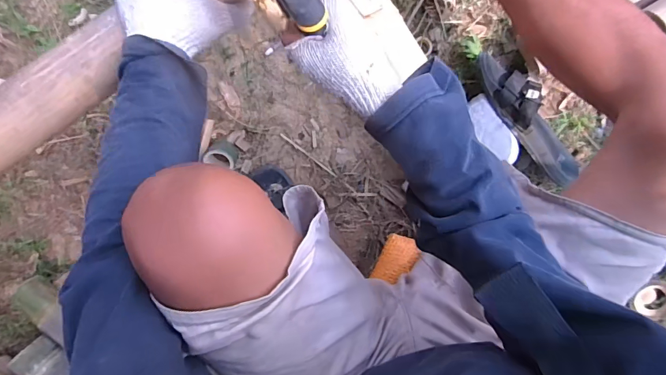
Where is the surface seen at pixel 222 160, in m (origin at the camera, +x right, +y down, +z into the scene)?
(-0.194, -0.049, 0.733)

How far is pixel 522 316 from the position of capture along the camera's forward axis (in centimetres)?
25.0

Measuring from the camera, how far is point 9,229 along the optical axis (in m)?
0.79

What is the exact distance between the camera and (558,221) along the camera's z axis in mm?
451

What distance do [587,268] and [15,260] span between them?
935mm

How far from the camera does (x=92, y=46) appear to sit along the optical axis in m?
0.48

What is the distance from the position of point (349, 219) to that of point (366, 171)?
98 mm

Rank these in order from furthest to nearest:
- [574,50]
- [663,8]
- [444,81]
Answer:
[663,8]
[574,50]
[444,81]

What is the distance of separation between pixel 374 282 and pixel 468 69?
413 mm

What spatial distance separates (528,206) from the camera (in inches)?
19.35

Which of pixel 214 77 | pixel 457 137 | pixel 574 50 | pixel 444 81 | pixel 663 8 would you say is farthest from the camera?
pixel 214 77

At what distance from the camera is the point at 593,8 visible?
1.383 ft

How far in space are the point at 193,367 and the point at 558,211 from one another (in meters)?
0.41

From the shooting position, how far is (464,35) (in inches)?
28.13

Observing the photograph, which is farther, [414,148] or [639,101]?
[639,101]

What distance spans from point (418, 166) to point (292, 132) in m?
0.41

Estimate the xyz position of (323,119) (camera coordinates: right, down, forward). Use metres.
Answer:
(-0.015, -0.124, 0.739)

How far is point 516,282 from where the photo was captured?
0.784 ft

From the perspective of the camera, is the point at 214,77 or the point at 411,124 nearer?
the point at 411,124

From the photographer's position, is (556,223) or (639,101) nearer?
(639,101)

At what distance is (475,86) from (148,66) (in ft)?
1.70

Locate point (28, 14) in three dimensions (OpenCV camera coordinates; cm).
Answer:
(-53.0, -30.4, 74.4)

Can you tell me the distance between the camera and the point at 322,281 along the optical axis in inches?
15.59
